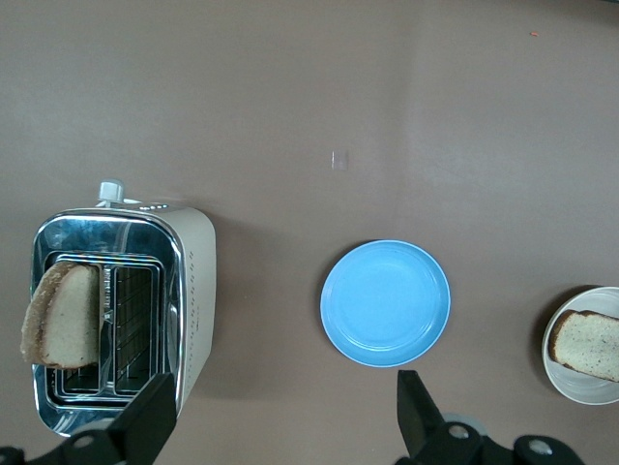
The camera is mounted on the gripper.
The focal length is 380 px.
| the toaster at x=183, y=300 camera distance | 390 mm |
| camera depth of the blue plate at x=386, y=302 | 581 mm |
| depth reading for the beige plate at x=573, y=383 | 611 mm |
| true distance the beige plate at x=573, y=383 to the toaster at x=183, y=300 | 630 mm |
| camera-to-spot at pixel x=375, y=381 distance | 604 mm |
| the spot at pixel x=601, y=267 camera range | 601 mm |
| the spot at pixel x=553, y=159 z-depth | 575 mm |
